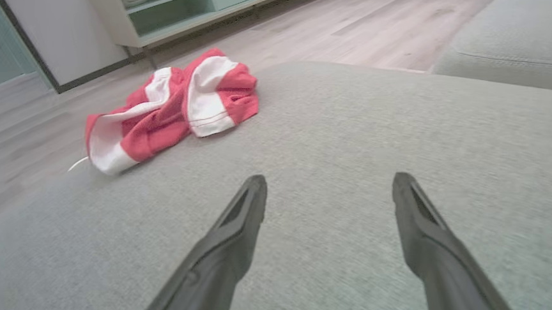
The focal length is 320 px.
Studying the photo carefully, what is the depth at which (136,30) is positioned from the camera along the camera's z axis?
1973 millimetres

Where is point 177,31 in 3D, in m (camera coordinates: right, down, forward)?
(-0.587, -0.747, 2.016)

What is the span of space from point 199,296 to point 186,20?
7.468 feet

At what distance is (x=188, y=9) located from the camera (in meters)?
2.131

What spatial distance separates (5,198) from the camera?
1.167 m

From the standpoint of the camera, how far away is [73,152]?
4.364 ft

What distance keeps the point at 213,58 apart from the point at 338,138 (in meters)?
0.195

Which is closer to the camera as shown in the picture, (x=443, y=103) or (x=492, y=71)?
(x=443, y=103)

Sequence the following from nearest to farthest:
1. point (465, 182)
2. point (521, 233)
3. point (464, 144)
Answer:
1. point (521, 233)
2. point (465, 182)
3. point (464, 144)

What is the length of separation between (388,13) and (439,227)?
2.156m

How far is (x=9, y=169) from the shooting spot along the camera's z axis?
134.7 cm

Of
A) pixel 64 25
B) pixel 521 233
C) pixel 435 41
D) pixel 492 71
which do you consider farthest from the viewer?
pixel 64 25

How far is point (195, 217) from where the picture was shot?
24.0cm

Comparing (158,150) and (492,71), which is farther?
(492,71)

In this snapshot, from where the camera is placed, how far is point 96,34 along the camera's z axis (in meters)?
2.057

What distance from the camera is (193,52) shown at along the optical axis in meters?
2.132

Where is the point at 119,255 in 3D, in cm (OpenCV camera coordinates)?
(-10.9, 7.1, 23.8)

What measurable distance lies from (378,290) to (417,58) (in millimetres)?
1333

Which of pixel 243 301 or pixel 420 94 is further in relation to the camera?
pixel 420 94

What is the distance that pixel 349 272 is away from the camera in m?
0.163

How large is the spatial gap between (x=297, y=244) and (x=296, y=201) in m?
0.036

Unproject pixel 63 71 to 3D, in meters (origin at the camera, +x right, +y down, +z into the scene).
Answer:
(-1.230, -0.487, 2.020)

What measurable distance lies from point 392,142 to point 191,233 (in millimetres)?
163
